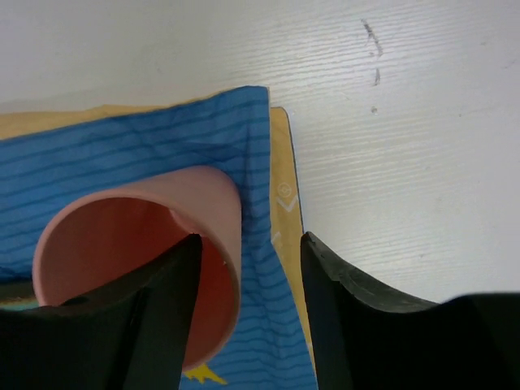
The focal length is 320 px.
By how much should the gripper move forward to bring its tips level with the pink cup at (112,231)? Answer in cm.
~1.6 centimeters

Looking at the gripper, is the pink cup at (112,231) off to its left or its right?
Left

